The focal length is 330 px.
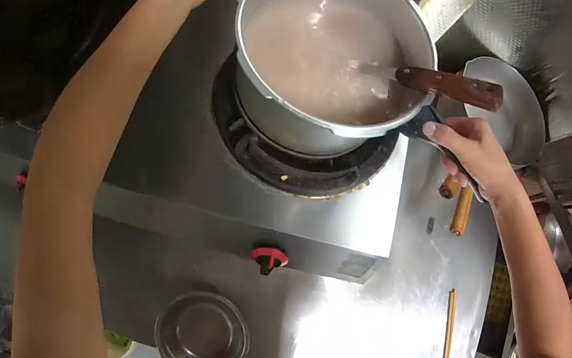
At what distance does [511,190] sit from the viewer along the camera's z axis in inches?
11.57

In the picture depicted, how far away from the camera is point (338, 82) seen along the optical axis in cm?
39.5

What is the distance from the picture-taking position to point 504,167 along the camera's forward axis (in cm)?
29.5

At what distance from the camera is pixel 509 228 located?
0.985 feet

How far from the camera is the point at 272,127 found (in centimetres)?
42.4

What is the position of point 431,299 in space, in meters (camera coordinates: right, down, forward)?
(0.305, 0.246, 0.616)

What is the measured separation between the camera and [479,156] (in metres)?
0.301

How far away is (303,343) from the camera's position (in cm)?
59.0

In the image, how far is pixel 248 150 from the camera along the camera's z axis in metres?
0.458

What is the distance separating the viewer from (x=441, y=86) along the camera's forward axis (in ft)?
1.019
